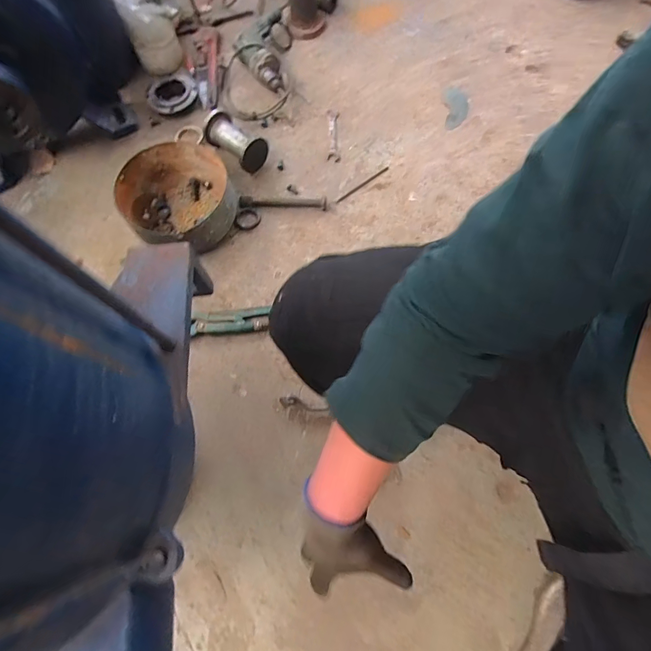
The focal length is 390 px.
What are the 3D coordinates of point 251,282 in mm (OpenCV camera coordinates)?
(-172, -101, 917)

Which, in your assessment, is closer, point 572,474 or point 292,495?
point 572,474

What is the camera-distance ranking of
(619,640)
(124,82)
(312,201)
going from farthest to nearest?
1. (124,82)
2. (312,201)
3. (619,640)

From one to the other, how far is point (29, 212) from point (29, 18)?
41.9cm

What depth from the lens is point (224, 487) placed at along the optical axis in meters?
0.77

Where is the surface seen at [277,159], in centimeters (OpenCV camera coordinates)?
(-12.4, -43.5, 102.2)

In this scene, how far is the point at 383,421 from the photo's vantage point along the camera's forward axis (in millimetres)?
341

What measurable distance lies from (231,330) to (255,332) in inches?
2.07

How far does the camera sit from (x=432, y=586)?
27.68 inches

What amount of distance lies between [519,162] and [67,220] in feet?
3.79

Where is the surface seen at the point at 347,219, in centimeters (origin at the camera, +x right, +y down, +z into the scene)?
(5.4, -26.0, 96.3)

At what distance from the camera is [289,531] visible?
74.6 centimetres

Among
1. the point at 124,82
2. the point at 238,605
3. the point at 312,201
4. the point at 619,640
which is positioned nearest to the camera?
the point at 619,640

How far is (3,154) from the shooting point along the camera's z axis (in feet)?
3.33

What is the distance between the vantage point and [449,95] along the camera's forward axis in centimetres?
107.9

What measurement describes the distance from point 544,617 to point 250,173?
108.5 centimetres

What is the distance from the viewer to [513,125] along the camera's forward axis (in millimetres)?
1028

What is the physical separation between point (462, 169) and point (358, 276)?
73.0cm

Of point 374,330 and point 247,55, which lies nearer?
point 374,330

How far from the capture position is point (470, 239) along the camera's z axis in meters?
0.27

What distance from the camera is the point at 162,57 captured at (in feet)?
3.61

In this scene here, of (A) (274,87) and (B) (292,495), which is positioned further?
(A) (274,87)

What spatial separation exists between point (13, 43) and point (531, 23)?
1320 mm
